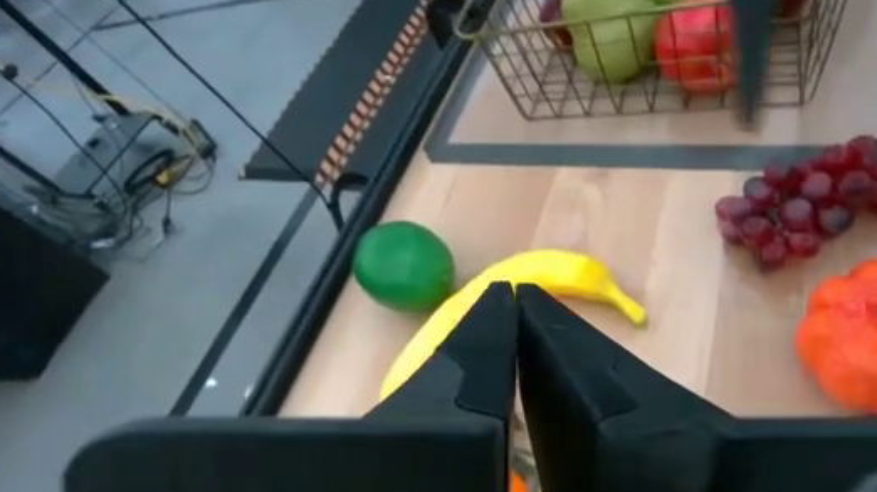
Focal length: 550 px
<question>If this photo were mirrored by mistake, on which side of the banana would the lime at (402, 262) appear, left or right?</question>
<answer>right</answer>
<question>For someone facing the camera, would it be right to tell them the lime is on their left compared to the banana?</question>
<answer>no</answer>
